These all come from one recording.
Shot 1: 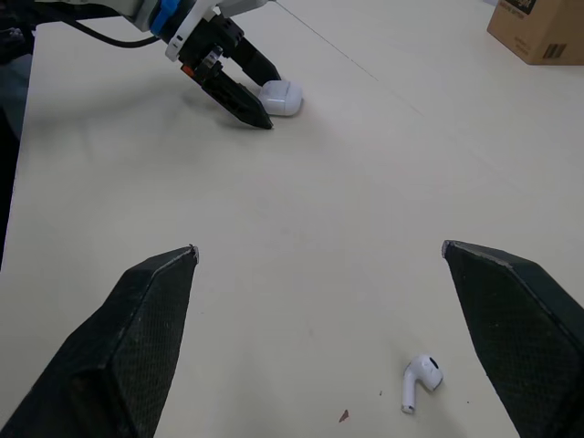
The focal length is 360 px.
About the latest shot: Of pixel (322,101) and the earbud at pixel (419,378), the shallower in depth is the earbud at pixel (419,378).
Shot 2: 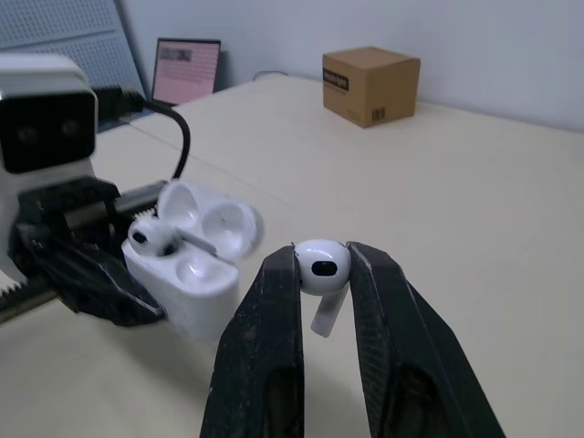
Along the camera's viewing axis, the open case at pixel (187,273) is 11.7 cm out.
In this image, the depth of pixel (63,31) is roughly 100.6 cm.
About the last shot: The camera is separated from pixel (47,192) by 16.3 cm.
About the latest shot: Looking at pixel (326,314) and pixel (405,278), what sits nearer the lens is pixel (405,278).
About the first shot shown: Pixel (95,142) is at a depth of 32.3 cm.
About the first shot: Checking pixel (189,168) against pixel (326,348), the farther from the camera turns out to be pixel (189,168).
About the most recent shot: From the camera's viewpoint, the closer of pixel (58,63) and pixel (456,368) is pixel (456,368).
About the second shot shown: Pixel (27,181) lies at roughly 16.0 cm from the camera.
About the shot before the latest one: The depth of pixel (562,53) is 48.0 cm.
